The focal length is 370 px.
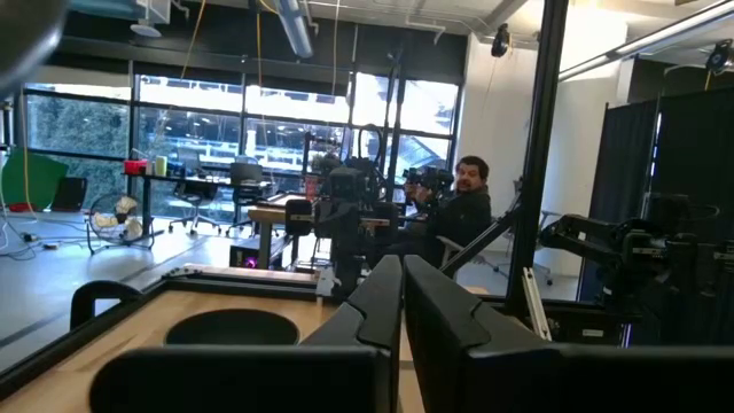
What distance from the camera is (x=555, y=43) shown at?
740mm

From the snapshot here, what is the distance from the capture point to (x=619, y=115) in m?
2.818

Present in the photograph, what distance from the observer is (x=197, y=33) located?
4392mm

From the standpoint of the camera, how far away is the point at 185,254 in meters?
4.015

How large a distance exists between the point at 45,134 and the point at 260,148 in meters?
2.587

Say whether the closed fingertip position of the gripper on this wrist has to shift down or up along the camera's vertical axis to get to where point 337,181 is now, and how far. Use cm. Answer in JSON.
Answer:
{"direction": "up", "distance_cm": 7.0}

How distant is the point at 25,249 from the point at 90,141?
1.454m

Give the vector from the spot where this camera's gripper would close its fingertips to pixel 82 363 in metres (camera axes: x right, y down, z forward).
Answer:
(-0.388, 0.180, 0.373)

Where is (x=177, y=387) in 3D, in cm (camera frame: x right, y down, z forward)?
(-1.9, 1.7, 3.6)

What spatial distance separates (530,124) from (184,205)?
4.635m

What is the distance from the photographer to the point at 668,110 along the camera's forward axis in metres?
2.405

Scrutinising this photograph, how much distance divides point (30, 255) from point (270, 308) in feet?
13.841

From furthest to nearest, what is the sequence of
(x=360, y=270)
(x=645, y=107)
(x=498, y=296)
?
(x=645, y=107) > (x=498, y=296) > (x=360, y=270)

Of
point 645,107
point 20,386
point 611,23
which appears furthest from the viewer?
point 611,23

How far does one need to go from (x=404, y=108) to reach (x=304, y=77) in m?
1.270

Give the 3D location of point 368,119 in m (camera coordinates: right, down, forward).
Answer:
(-0.012, -1.123, 4.584)

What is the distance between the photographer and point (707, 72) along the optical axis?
3.644 m

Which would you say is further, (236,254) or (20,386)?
(236,254)

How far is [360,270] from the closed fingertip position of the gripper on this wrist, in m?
0.686

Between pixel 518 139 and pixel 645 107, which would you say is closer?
pixel 645 107

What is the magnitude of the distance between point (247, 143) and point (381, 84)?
70.86 inches

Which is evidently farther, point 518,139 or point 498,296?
point 518,139

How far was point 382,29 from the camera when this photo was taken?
4.447 meters

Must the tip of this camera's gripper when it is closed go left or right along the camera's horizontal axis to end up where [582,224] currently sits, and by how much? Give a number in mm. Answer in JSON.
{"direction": "right", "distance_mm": 450}

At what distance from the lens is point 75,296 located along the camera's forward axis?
0.633 metres

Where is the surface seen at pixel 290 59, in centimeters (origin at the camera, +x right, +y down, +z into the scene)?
(-95.0, -182.8, 445.6)

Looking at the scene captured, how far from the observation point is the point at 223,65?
4.429 m
